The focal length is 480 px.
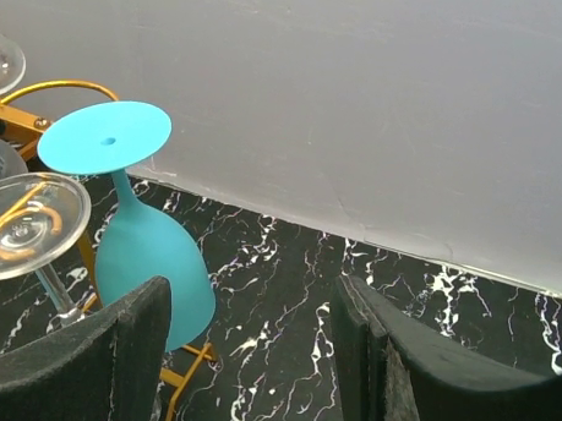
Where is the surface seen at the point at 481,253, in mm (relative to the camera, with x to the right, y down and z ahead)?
(273, 60, 655)

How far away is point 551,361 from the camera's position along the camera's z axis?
1.822ft

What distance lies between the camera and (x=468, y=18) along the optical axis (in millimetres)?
491

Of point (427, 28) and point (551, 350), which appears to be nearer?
point (427, 28)

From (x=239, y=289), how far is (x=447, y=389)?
1.861 feet

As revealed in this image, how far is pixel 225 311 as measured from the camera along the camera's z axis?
1.942ft

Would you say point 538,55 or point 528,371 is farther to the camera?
point 528,371

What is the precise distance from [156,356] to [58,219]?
12.8 cm

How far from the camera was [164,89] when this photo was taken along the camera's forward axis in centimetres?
68.0

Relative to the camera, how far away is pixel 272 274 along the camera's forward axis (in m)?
0.64

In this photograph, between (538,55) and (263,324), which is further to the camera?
(263,324)

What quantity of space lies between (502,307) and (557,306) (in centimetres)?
7.4

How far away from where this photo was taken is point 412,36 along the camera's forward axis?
0.52m

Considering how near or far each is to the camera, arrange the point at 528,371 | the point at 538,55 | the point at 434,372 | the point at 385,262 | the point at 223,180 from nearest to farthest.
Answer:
1. the point at 434,372
2. the point at 538,55
3. the point at 528,371
4. the point at 385,262
5. the point at 223,180

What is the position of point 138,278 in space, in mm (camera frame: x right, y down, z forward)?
(-94, 45, 316)

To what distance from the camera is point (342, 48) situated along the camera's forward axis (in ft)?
1.82

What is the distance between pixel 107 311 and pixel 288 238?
582 millimetres

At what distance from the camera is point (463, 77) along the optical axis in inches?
20.78

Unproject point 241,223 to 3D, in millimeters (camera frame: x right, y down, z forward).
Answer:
(-57, 19, 705)

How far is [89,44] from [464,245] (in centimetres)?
59.0

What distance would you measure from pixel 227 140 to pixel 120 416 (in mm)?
615

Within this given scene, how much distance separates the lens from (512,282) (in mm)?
640

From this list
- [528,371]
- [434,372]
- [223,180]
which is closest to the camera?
[434,372]
